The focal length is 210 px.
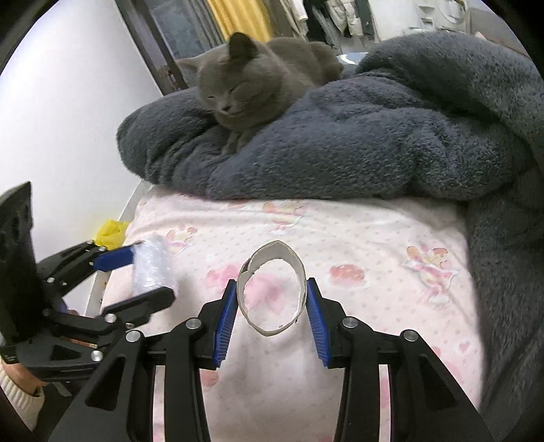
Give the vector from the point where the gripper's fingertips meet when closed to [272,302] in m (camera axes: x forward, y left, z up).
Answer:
(0.034, 0.000, -0.023)

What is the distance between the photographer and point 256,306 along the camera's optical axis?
0.539 ft

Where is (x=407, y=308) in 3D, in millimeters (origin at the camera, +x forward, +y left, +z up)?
(124, -102, -59)

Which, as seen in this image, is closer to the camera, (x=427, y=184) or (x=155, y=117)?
(x=427, y=184)

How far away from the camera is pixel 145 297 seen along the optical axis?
0.109 meters

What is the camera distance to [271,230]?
0.217 meters

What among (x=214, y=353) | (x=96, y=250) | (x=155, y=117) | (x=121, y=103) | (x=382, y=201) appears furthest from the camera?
(x=121, y=103)

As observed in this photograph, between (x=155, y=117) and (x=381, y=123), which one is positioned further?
(x=155, y=117)

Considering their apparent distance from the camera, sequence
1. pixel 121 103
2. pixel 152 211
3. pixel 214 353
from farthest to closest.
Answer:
pixel 121 103 → pixel 152 211 → pixel 214 353

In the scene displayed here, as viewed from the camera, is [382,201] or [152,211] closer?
[382,201]

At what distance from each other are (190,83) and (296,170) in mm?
2384

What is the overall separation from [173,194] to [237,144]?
13.9cm

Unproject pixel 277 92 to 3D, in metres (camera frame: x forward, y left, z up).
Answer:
(0.213, -0.007, 0.165)

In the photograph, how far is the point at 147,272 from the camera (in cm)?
12.9

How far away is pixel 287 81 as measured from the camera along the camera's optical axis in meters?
0.216

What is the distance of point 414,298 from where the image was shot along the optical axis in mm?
126

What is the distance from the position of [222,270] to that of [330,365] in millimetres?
152

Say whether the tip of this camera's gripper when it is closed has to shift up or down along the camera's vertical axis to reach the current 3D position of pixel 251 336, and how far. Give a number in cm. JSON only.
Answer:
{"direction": "down", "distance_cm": 4.7}

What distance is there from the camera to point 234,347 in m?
0.143

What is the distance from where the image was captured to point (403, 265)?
5.74 inches

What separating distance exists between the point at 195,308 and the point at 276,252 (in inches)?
4.08

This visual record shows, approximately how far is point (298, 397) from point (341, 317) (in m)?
0.081

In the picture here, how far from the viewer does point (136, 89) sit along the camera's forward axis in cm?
132.3

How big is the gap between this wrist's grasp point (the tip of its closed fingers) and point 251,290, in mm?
53

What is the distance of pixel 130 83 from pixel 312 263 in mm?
2166

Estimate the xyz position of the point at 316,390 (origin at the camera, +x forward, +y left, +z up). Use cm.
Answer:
(10.8, -3.1, -10.9)

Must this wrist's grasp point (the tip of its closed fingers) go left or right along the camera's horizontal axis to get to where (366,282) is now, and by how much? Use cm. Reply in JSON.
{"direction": "right", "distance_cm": 7.4}
